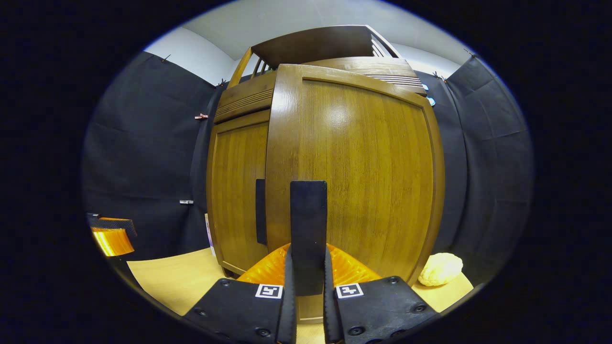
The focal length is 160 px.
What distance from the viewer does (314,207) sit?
11.7cm

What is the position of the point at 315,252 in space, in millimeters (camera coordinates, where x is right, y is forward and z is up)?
(7, 111, -71)

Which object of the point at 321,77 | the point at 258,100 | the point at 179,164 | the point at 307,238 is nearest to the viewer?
the point at 307,238

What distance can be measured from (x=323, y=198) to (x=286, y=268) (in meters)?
0.068

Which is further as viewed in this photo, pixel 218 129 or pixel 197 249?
pixel 197 249

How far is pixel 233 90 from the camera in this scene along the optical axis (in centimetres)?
37.2

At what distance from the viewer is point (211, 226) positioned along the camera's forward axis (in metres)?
0.367

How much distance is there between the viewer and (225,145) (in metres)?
0.358

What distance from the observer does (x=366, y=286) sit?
0.059 metres

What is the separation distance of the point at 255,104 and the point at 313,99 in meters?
0.224

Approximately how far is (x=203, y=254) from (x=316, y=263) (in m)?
0.680

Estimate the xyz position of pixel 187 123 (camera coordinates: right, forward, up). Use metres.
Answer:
(-0.857, 0.789, 0.426)

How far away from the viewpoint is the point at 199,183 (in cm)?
88.7

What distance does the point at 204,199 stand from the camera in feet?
2.945

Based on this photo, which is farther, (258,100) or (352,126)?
(258,100)

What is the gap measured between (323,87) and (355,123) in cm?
7.2

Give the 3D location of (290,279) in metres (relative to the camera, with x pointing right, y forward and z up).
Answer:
(-0.011, 0.080, -0.078)

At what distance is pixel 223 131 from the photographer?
0.362 metres

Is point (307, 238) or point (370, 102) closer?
point (307, 238)

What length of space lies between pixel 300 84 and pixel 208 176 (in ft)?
1.188

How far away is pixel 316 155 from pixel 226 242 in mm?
384

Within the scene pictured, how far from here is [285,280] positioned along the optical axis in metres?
0.078

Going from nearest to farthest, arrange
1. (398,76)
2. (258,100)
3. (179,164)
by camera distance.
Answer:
(398,76)
(258,100)
(179,164)
